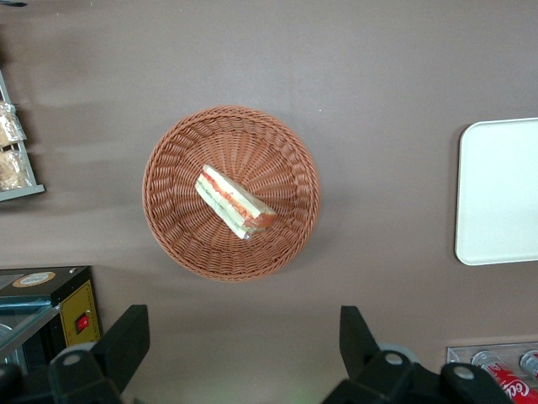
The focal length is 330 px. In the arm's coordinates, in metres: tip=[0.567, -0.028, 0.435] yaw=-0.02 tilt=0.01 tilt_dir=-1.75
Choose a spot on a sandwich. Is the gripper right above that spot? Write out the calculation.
Sandwich: pixel (234, 202)
Spot straight below the gripper: (263, 193)
Offset right in the image ≈ -0.043 m
Offset up in the image ≈ -0.001 m
Image right, in the arm's axes = (cos(yaw), sin(yaw)) = (cos(-0.02), sin(-0.02)) = (1.000, -0.020)
Image up, in the arm's axes = (-sin(yaw), cos(yaw)) = (0.020, 1.000)
Move = offset right × image right + offset up × image up = -0.043 × (1.000, -0.020) + (-0.001) × (0.020, 1.000) = (-0.043, 0.000) m
New position = tip + move = (0.567, -0.028) + (-0.043, 0.000) = (0.524, -0.028) m
Length of the move = √((-0.043)² + 0.000²) = 0.043 m
Lined up (within 0.02 m)? 0.043 ≥ 0.02, so no
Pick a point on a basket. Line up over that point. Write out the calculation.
Basket: pixel (172, 232)
Spot straight below the gripper: (263, 193)
Offset right in the image ≈ -0.159 m
Offset up in the image ≈ -0.065 m
Image right, in the arm's axes = (cos(yaw), sin(yaw)) = (cos(-0.02), sin(-0.02)) = (1.000, -0.020)
Image up, in the arm's axes = (-sin(yaw), cos(yaw)) = (0.020, 1.000)
Move = offset right × image right + offset up × image up = -0.159 × (1.000, -0.020) + (-0.065) × (0.020, 1.000) = (-0.160, -0.062) m
New position = tip + move = (0.567, -0.028) + (-0.160, -0.062) = (0.407, -0.090) m
Length of the move = √((-0.160)² + (-0.062)²) = 0.172 m
Lined up already (within 0.02 m)? 0.172 ≥ 0.02, so no
